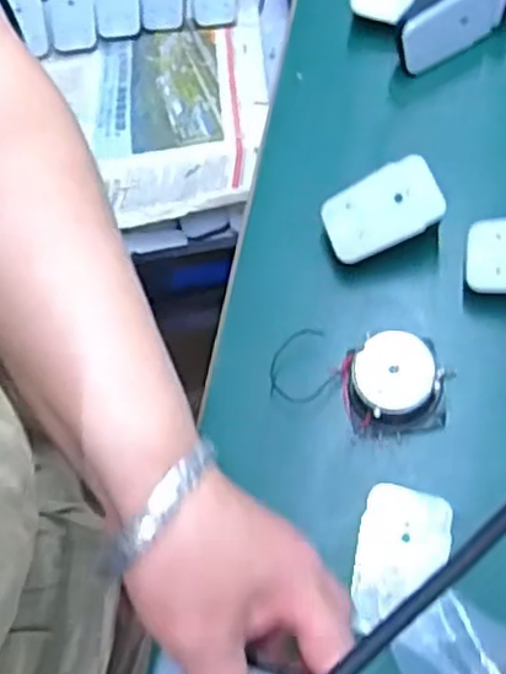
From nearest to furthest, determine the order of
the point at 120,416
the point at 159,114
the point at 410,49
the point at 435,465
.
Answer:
the point at 120,416 → the point at 435,465 → the point at 410,49 → the point at 159,114

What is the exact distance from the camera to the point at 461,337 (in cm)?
44.3

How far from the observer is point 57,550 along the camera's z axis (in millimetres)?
354

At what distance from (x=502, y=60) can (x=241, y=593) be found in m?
0.386

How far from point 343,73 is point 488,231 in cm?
16.6

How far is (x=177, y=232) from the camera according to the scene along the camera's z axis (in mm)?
699

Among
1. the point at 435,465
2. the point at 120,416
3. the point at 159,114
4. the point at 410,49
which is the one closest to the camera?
the point at 120,416

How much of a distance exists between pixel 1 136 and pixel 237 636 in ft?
0.655

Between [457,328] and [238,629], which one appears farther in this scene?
[457,328]

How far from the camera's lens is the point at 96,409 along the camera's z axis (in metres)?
0.291

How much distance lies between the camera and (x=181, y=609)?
291 mm

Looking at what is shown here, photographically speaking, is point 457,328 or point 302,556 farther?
point 457,328

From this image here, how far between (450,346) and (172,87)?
423 mm

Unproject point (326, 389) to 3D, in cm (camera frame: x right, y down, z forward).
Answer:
(4.2, 2.8, 44.3)

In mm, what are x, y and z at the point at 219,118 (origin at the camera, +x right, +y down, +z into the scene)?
(-31, -201, 707)

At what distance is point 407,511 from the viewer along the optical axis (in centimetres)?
41.4

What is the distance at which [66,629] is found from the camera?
381 mm

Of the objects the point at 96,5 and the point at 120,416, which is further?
the point at 96,5

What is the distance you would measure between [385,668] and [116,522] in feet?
0.633

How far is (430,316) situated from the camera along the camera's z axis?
45.0 centimetres

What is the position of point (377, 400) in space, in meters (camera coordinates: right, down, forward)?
(0.065, 0.032, 0.409)

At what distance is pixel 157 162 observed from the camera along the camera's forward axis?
2.309 ft

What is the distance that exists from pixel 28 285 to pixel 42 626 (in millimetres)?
139
